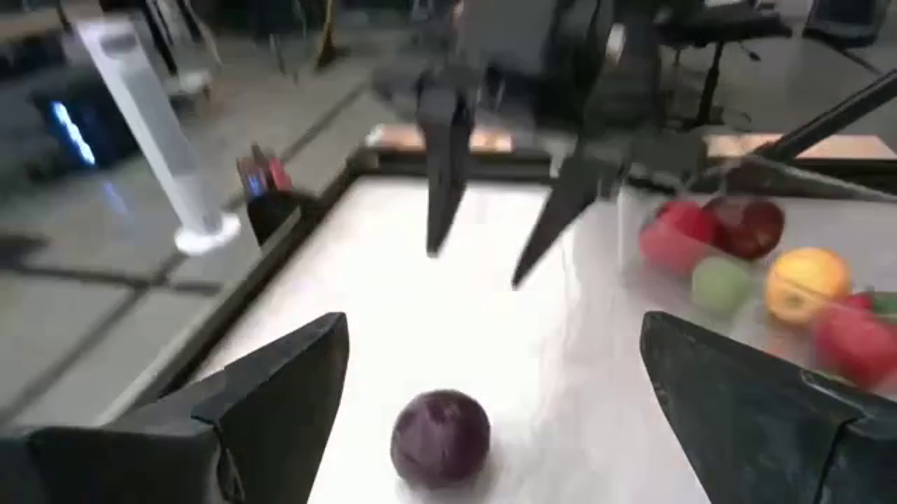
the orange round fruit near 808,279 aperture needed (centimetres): 5
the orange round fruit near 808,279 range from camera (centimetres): 34
